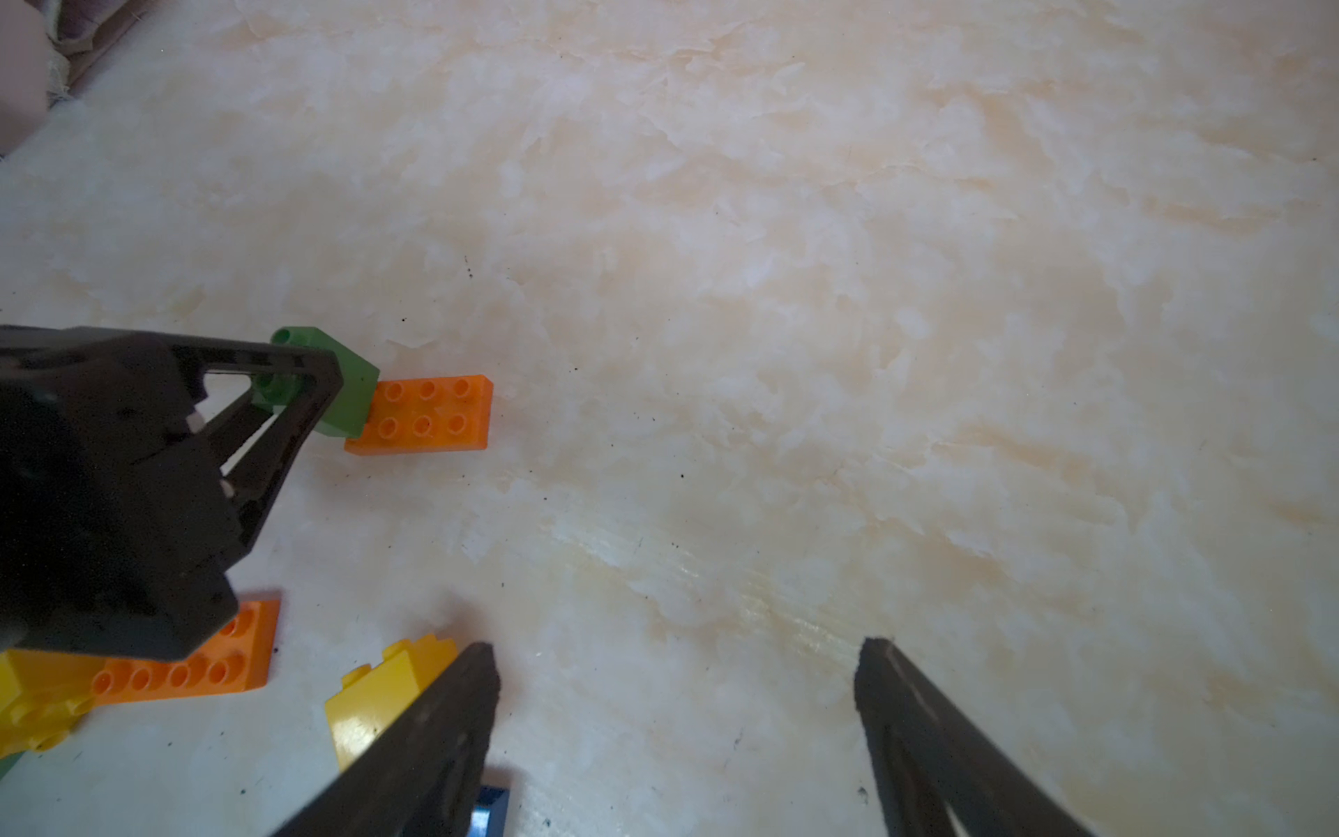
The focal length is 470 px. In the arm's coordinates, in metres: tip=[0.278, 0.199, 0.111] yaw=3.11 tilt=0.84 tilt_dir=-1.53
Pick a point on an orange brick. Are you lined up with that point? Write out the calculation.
Orange brick: pixel (429, 413)
Going straight down, the gripper lands at: (693, 637)
Error right in the picture ≈ -0.118 m
Error up in the picture ≈ 0.084 m
Picture right, in the arm's axes = (cos(yaw), sin(yaw)) = (cos(3.11), sin(3.11)) = (-1.000, 0.032)
Picture up, in the arm's axes = (-sin(yaw), cos(yaw)) = (-0.032, -1.000)
Move = error right × picture right + error up × picture up = -0.118 × (-1.000, 0.032) + 0.084 × (-0.032, -1.000) = (0.115, -0.088) m
Goal = tip + move = (0.278, 0.199) + (0.115, -0.088) = (0.393, 0.111) m
Length of the move = √(0.115² + (-0.088)²) = 0.145 m
Lined up (within 0.02 m)? 0.145 ≥ 0.02, so no
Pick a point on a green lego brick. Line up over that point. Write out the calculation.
Green lego brick: pixel (272, 388)
Going straight down, the gripper lands at: (693, 637)
Error right in the picture ≈ -0.148 m
Error up in the picture ≈ 0.077 m
Picture right, in the arm's axes = (cos(yaw), sin(yaw)) = (cos(3.11), sin(3.11)) = (-1.000, 0.032)
Picture up, in the arm's axes = (-sin(yaw), cos(yaw)) = (-0.032, -1.000)
Move = error right × picture right + error up × picture up = -0.148 × (-1.000, 0.032) + 0.077 × (-0.032, -1.000) = (0.146, -0.082) m
Goal = tip + move = (0.278, 0.199) + (0.146, -0.082) = (0.424, 0.117) m
Length of the move = √(0.146² + (-0.082)²) = 0.167 m
Lined up to begin with (within 0.02 m)? 0.167 ≥ 0.02, so no
